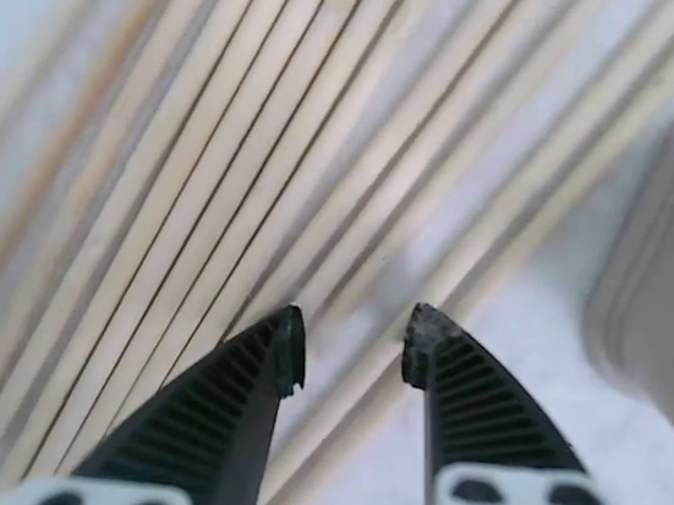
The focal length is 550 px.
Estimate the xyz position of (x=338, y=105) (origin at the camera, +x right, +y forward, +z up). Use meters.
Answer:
(0.000, 0.122, 0.033)

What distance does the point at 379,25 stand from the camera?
117mm

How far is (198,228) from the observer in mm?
129

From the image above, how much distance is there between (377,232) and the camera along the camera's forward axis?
13.0 cm

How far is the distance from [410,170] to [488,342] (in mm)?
46

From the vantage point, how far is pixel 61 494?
0.242 feet

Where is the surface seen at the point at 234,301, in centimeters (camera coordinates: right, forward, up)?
(-2.5, 13.4, -1.2)

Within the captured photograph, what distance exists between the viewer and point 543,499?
0.07 metres

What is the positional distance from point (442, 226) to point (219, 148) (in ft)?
0.18

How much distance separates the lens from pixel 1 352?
0.460 feet

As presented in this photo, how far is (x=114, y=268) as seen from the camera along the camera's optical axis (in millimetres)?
133

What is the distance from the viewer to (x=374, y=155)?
0.12 metres

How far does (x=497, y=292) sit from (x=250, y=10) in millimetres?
84

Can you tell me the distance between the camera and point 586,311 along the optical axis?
13.0 cm

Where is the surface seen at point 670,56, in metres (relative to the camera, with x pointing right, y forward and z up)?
(0.070, 0.115, 0.041)

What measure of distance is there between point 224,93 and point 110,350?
2.72 inches

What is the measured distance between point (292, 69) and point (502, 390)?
7.8cm

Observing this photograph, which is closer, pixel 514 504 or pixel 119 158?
pixel 514 504

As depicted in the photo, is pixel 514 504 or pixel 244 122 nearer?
pixel 514 504

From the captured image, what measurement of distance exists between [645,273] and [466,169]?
0.151ft

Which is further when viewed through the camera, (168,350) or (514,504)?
(168,350)
